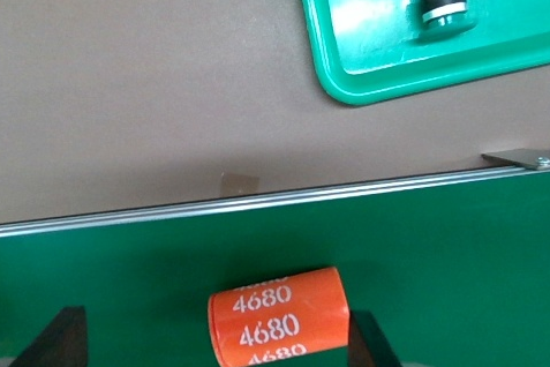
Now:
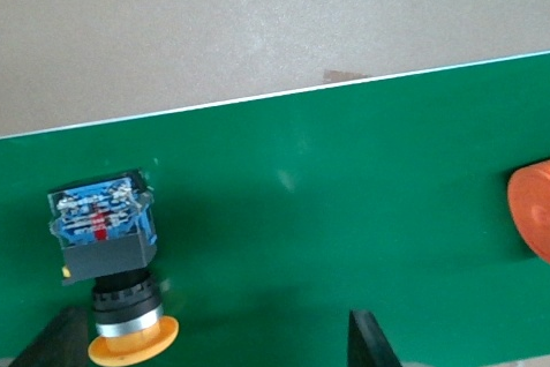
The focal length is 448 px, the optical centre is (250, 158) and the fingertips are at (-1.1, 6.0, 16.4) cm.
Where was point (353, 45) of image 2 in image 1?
[242, 153]
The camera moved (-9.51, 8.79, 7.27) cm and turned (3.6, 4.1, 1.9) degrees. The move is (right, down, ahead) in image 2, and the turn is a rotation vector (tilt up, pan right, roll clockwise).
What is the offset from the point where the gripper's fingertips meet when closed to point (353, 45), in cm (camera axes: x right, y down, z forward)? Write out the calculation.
Same point in image 1: (242, 153)
Lens distortion: small
Without the rotation = (242, 153) rotated by (-3.6, -4.1, -1.9) degrees = (210, 182)
Disparity in x = 210 − 353 = -143 px
Pixels from centre = 210 − 250 = -40 px
Depth = (focal length × move right − pixels from centre × move ahead) / disparity = (448 × (-9.51) − (-40) × 7.27) / (-143) = (-4260.48 − (-290.8)) / (-143) = -3969.68 / (-143) = 27.8 cm
Right of the camera = (x − centre x) × depth / focal length = (353 − 250) × 27.8 / 448 = 6.4 cm
Down from the camera = (y − centre y) × depth / focal length = (45 − 158) × 27.8 / 448 = -7.0 cm
From the fingertips = (right, down, depth) − fingertips = (6.4, -7.0, 27.8) − (-1.1, 6.0, 16.4) = (7.5, -13.0, 11.4) cm
Between the fingers? no
